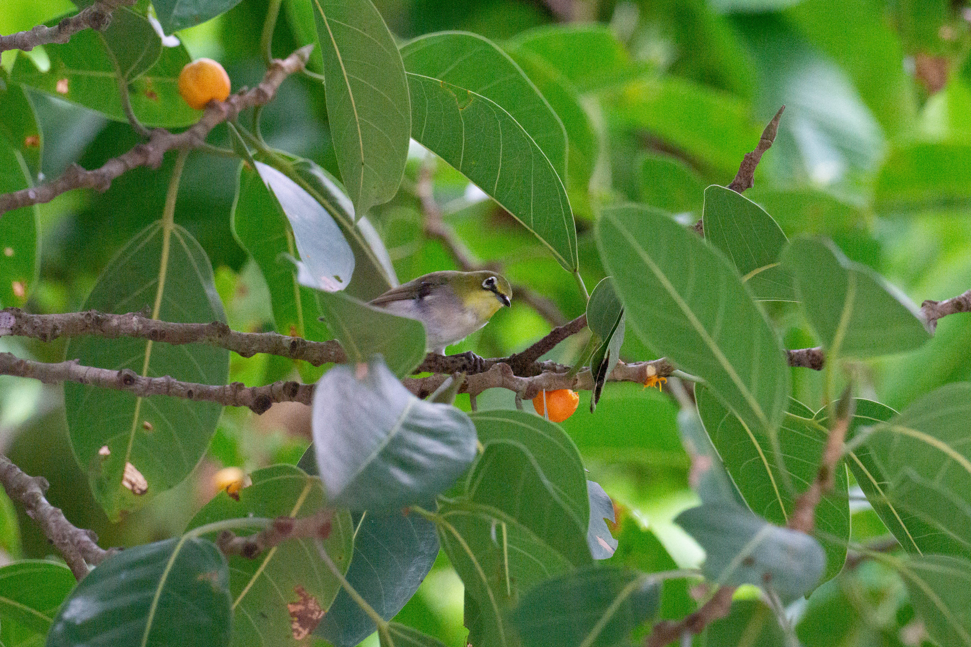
Would you mind estimating how wide the green leaf located at (129, 413) is?
Answer:
About 8.4 centimetres.
What's the biggest dimension of the green leaf located at (129, 413)?
Answer:
About 15.5 centimetres.
Report the depth value at the green leaf located at (129, 413).
Answer:
About 59.5 centimetres.
